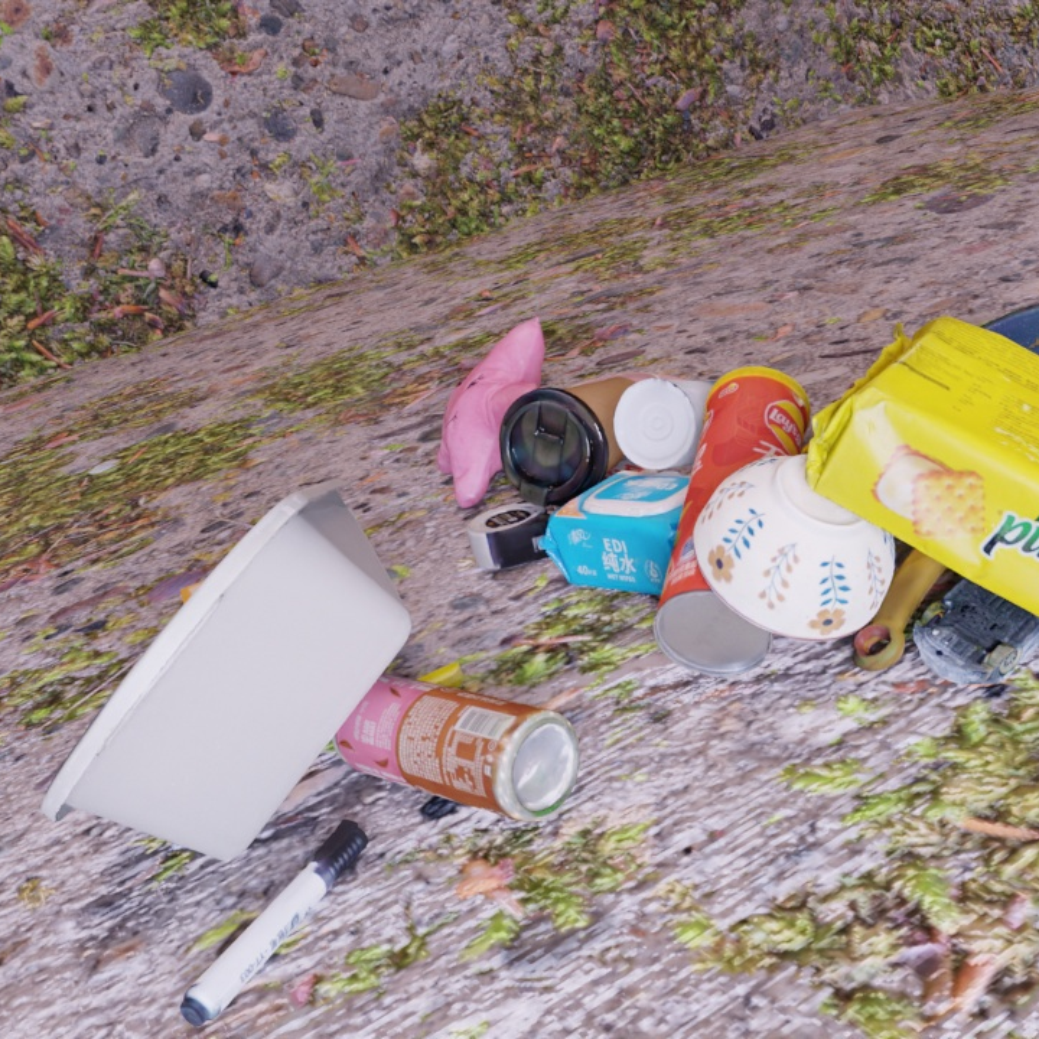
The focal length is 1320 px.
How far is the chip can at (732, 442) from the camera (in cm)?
81.9
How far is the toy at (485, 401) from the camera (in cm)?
121.8
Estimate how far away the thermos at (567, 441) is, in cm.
104.9
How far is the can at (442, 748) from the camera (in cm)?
70.8
